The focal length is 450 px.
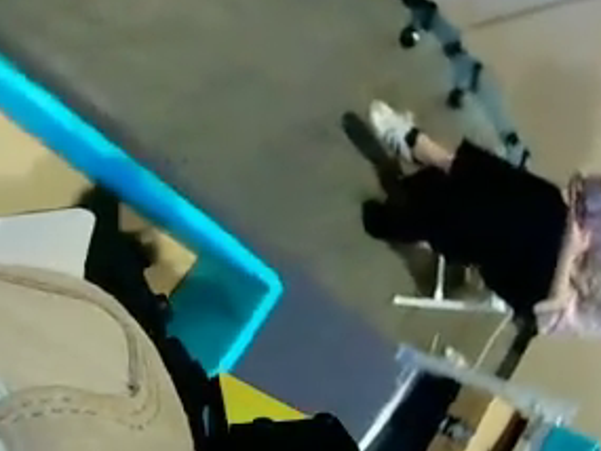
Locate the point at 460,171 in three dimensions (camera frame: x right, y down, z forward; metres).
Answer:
(0.456, -0.143, 1.186)

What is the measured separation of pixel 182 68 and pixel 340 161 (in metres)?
0.577

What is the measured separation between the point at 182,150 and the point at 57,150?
881mm

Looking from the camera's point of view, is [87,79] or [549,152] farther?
[549,152]

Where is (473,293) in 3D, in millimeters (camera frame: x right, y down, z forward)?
(783, 298, 1863)

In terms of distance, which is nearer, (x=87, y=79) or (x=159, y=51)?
(x=87, y=79)

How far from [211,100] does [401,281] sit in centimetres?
93.5

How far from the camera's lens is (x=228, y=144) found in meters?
1.219

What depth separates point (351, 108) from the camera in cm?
144.1

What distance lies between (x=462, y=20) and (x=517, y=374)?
1641 mm

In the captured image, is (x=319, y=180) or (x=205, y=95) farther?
(x=319, y=180)

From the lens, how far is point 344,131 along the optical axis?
4.692 feet

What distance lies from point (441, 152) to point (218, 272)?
101.9 centimetres

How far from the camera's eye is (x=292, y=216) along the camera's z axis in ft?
4.413

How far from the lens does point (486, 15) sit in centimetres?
144.3

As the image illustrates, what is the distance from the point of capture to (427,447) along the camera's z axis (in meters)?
1.238

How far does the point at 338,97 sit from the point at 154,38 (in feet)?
2.020

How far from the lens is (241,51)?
4.003ft

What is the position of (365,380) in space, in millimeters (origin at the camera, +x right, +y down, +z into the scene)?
(85, 181, 505)

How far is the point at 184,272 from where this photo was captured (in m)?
0.367

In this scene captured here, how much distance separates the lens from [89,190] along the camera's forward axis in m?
0.321

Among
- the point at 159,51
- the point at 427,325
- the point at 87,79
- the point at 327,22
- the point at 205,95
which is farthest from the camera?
the point at 427,325

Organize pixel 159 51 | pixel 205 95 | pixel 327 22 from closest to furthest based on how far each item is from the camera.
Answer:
pixel 159 51 < pixel 205 95 < pixel 327 22
